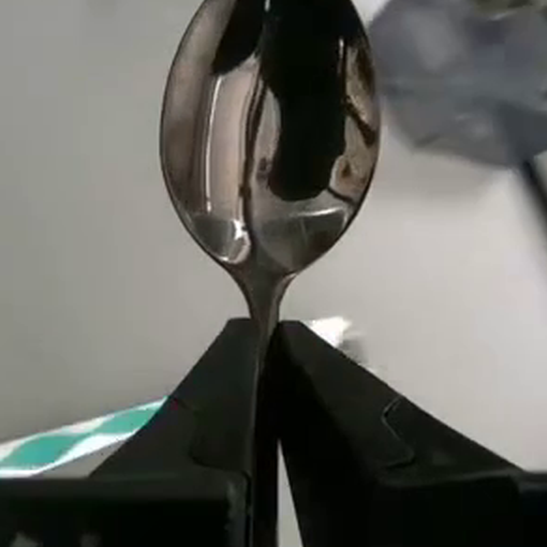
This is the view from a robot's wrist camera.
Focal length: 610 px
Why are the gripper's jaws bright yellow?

They aren't yellow; the gripper's jaws are black.

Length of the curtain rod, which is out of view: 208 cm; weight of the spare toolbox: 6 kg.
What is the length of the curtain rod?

The curtain rod is 208 cm long.

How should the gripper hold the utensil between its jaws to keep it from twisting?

Keep a firm, steady grip on its narrow handle so the smooth surface doesn't slip or rotate.

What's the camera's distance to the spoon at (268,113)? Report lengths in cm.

approximately 10.2 centimeters

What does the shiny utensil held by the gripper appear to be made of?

Polished metal

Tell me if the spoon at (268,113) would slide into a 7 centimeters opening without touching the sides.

yes

